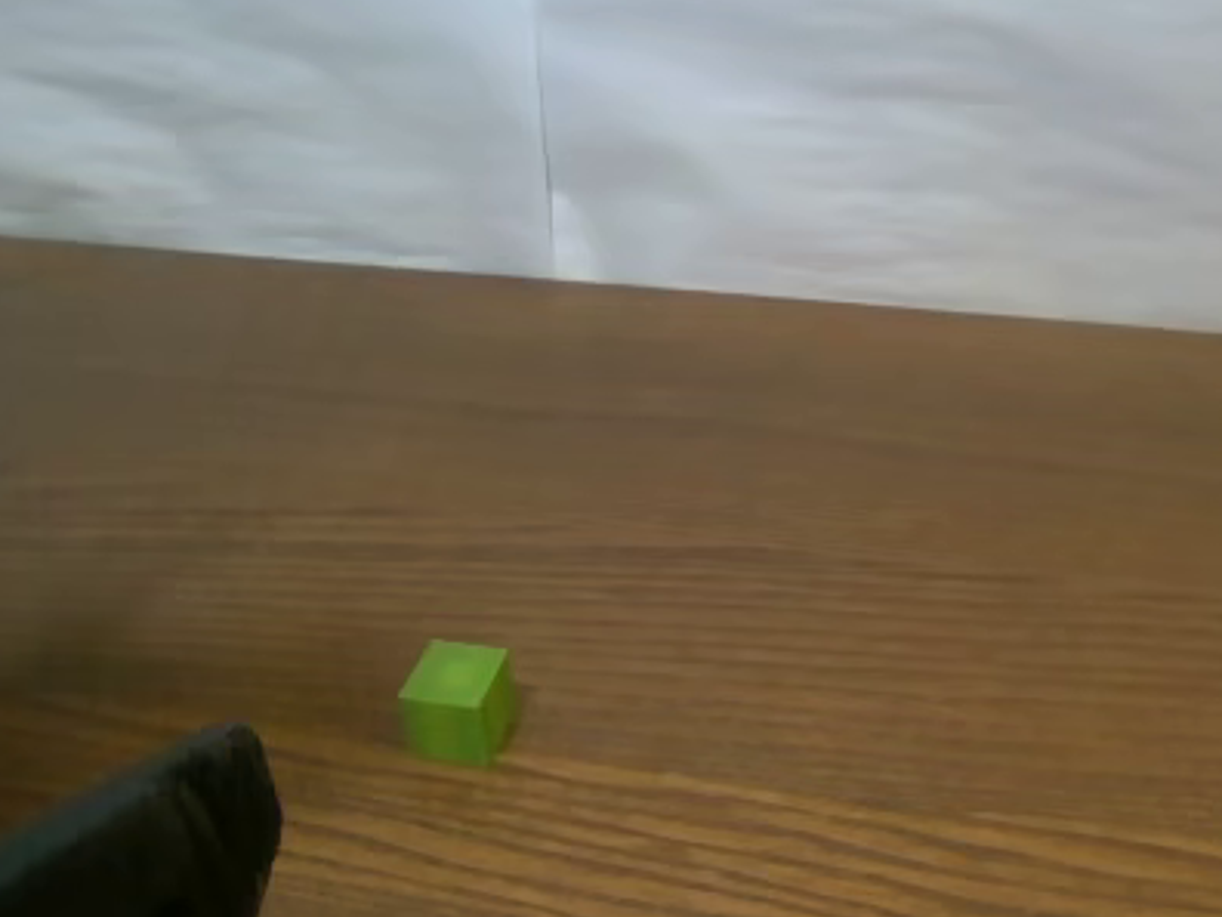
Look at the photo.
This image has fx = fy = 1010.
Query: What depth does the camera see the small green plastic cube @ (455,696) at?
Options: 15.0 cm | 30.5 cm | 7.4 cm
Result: 30.5 cm
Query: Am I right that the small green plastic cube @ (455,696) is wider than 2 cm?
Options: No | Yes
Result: Yes
